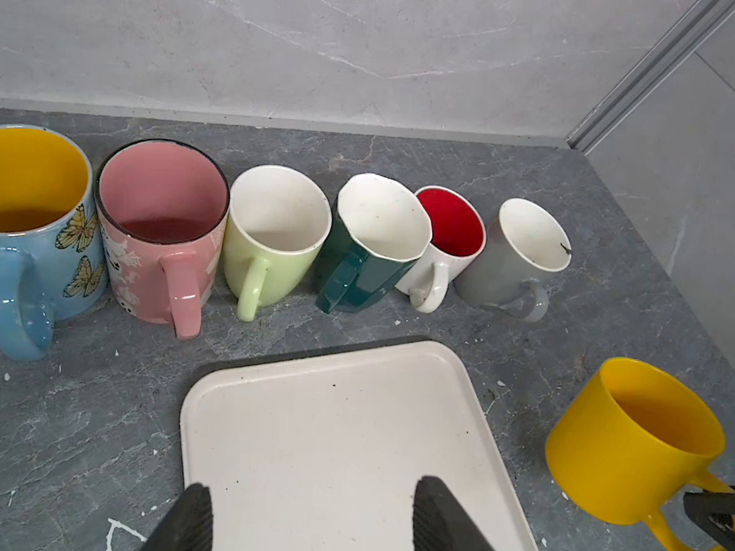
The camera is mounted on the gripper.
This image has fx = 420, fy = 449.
1. If the rule is 'grab the white mug at (x=459, y=230) unless it is farther from the camera than the yellow mug at (x=634, y=443)', should the white mug at (x=459, y=230) be grabbed?
No.
2. A laser rangefinder at the camera fires one pulse that strikes both the white mug at (x=459, y=230) and the yellow mug at (x=634, y=443). Does the reflection off the white mug at (x=459, y=230) come back later?
Yes.
3. With the photo rotated by one half turn, is the white mug at (x=459, y=230) to the left or right of the yellow mug at (x=634, y=443)?
Right.
4. Approaching the pale green mug at (x=279, y=214) to sweep it apart from the white mug at (x=459, y=230): come at it from the left or right, in camera terms?
Right.
5. Tracing a straight line with your finger from the yellow mug at (x=634, y=443) toward the pale green mug at (x=279, y=214), do you move left or right?
Left.
